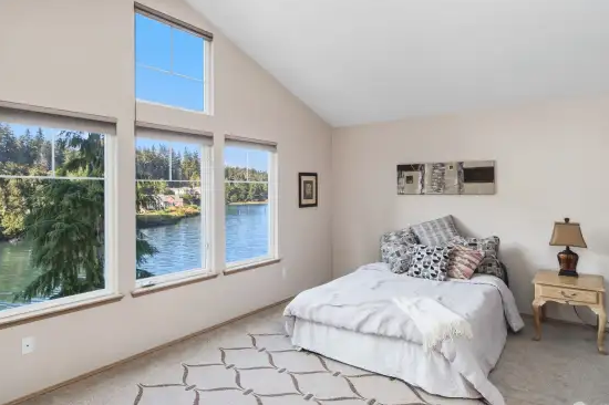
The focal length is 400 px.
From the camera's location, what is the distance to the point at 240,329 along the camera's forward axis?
3.96m

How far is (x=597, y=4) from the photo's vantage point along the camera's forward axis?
286 centimetres

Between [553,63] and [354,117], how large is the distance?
234cm

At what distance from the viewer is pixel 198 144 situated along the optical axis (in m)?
3.88

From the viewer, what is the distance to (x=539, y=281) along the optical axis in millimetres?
3643

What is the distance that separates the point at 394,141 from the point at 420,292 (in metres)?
2.30

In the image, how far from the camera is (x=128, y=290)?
10.8ft

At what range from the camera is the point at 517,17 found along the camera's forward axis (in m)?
3.10

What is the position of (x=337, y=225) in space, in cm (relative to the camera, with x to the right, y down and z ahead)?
(47, 33, 575)

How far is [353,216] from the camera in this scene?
5.58 metres

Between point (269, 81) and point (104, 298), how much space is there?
294cm

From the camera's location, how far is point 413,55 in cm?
382

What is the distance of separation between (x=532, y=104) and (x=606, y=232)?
1.49m

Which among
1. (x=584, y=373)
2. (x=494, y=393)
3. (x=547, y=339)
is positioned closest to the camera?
(x=494, y=393)

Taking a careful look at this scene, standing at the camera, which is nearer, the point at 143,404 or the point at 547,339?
the point at 143,404

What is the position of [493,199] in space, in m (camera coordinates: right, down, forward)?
(2.14, -0.03, 4.52)

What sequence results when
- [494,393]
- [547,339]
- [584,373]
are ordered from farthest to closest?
[547,339] > [584,373] > [494,393]

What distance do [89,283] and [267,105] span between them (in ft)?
8.73

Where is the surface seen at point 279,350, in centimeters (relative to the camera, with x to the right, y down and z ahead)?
(-22, 128, 346)

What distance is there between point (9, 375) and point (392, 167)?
4358mm

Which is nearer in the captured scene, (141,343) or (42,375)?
(42,375)

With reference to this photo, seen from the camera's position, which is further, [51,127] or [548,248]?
[548,248]

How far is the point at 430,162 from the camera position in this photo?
493 centimetres
